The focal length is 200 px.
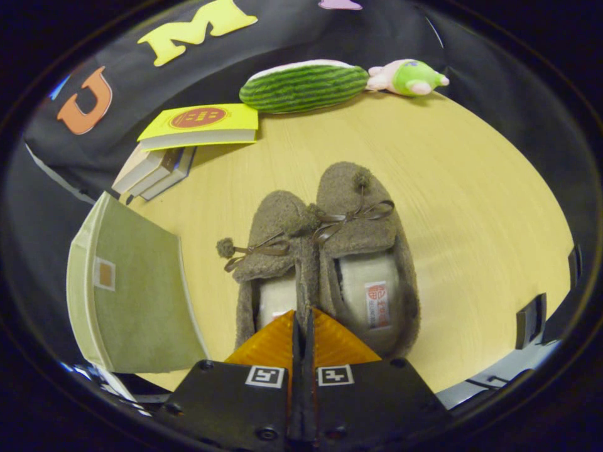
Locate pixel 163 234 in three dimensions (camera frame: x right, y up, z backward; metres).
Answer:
(-0.229, -0.015, -0.279)

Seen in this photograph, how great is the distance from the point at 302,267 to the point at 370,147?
0.260m

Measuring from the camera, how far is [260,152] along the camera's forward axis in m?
0.370

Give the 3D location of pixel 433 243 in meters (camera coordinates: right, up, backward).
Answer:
(0.152, -0.022, -0.195)

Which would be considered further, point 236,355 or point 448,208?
point 448,208

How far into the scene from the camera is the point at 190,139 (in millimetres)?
339

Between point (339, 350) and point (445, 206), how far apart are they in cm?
23.1

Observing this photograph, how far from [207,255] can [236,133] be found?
283 mm

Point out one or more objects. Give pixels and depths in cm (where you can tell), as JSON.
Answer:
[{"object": "striped green plush", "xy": [304, 86], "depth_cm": 30.9}, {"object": "wooden table", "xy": [458, 207], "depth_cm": 20.3}, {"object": "pink-and-green plush toy", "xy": [407, 77]}, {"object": "green fabric storage box", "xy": [134, 295]}]

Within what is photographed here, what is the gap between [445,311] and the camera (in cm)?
15.5

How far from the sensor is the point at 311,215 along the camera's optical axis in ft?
0.541

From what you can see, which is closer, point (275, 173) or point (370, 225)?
point (370, 225)

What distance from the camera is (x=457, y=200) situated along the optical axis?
20.7cm

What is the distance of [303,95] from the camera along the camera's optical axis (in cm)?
33.0

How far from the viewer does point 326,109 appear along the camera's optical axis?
393 millimetres

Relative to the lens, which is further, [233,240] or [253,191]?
[253,191]

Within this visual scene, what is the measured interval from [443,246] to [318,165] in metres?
0.223

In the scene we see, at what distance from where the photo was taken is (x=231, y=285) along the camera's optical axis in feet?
0.826
